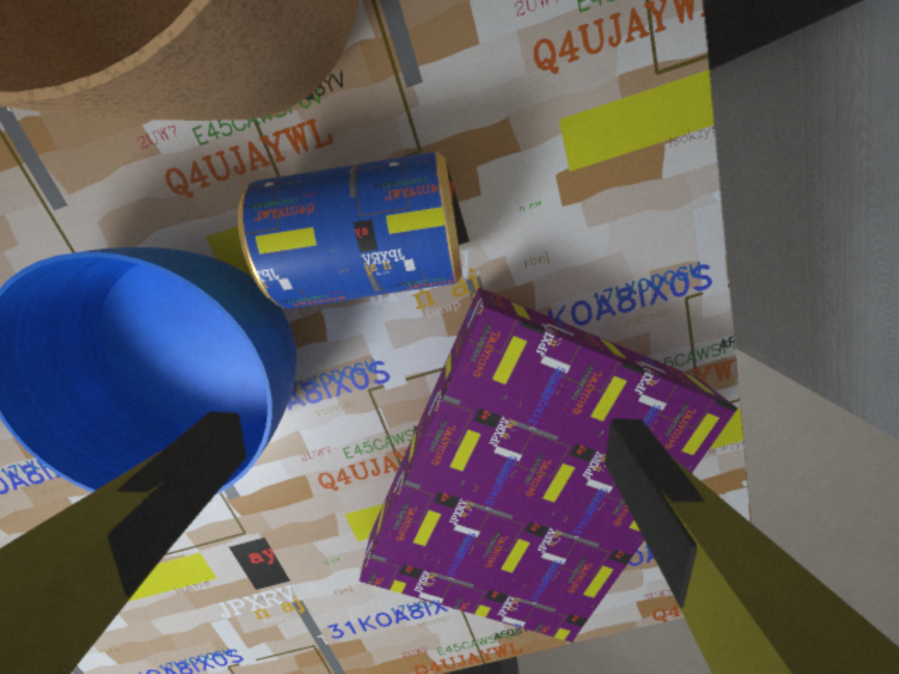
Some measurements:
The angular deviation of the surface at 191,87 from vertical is 5 deg.
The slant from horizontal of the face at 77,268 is 84 deg.
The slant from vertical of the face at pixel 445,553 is 90 deg.
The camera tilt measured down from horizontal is 71 deg.
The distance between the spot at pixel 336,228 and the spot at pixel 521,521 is 235 millimeters.
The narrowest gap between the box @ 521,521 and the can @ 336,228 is 19 millimeters.
